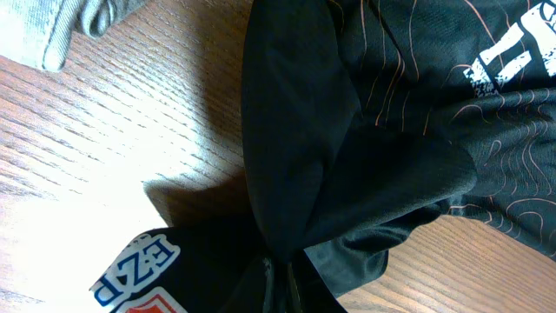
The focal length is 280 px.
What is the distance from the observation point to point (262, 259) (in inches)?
3.12

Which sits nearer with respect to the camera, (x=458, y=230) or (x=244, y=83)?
(x=244, y=83)

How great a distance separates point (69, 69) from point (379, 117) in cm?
14.9

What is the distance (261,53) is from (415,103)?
92 mm

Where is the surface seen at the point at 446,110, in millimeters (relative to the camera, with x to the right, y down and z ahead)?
(95, -26, 161)

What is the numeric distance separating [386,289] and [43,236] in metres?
0.22

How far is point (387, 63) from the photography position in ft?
0.47

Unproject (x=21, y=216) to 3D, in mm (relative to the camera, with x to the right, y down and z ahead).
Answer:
(-127, 29, 137)

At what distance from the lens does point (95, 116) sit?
12.7cm

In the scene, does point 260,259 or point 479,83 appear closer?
point 260,259

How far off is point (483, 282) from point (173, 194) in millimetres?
263

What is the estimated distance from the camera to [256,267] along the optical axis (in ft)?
0.24

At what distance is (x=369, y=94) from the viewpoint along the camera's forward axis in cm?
14.9

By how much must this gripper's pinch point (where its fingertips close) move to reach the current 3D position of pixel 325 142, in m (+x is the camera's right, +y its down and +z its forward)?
(0.023, -0.041, 0.047)

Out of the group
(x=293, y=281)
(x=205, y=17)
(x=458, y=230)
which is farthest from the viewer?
(x=458, y=230)

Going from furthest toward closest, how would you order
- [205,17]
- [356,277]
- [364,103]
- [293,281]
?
[356,277]
[364,103]
[205,17]
[293,281]

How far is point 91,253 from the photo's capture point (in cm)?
15.2

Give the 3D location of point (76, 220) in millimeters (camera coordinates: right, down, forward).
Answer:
(-105, 33, 143)

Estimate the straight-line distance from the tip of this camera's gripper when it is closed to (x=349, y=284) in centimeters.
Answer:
11.3

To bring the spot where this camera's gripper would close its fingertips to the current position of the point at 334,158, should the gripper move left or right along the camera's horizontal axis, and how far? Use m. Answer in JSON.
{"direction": "right", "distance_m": 0.029}

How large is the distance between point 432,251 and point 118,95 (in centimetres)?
22.7

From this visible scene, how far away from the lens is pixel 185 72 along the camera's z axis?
5.06 inches

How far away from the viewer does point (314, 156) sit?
0.14 m

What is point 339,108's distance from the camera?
143 millimetres

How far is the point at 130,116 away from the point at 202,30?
5.2cm

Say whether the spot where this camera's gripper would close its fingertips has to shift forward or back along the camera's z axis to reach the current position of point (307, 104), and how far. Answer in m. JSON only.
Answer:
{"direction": "forward", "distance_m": 0.041}
